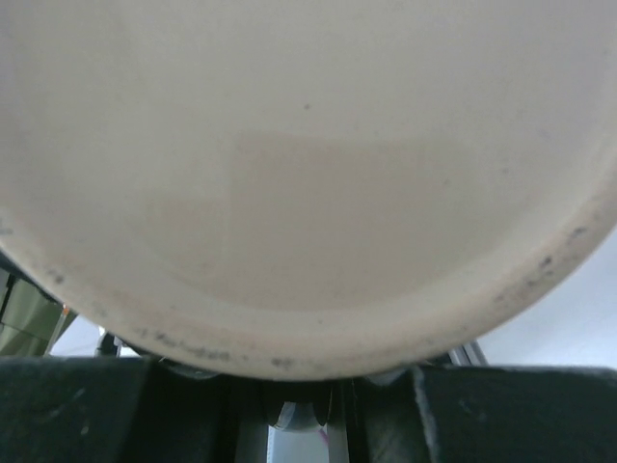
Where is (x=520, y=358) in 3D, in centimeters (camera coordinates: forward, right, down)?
(38.4, 21.7, 12.7)

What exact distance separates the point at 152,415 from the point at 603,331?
0.406 m

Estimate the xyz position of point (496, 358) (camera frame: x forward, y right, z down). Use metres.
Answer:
(0.410, 0.206, 0.135)

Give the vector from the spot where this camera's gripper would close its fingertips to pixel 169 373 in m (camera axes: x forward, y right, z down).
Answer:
(-0.116, -0.009, -0.008)

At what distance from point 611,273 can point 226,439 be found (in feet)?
1.391

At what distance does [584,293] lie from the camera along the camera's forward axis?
357 mm

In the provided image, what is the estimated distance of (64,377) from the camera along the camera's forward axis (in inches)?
1.29

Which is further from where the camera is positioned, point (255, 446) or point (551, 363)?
point (551, 363)

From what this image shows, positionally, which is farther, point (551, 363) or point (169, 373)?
point (551, 363)

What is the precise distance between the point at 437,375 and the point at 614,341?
381 millimetres

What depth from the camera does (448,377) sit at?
0.033 meters

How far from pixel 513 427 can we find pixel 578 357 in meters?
0.388

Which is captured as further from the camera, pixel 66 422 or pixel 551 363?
pixel 551 363

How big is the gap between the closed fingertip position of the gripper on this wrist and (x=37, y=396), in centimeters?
11.9

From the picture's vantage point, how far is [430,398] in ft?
0.105

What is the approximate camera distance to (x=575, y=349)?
339 mm

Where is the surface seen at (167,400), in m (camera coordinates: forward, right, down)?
(0.032, -0.012, 0.014)

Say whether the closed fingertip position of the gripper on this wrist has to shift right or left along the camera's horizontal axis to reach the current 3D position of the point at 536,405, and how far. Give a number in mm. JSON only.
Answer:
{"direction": "right", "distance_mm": 23}

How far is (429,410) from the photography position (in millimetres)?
31

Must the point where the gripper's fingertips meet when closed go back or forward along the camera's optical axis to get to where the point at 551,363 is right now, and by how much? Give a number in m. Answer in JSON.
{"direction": "forward", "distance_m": 0.202}

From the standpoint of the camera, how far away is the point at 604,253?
0.359 m

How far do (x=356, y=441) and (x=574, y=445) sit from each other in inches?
0.69

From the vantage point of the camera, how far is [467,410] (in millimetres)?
31

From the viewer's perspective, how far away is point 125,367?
0.033m
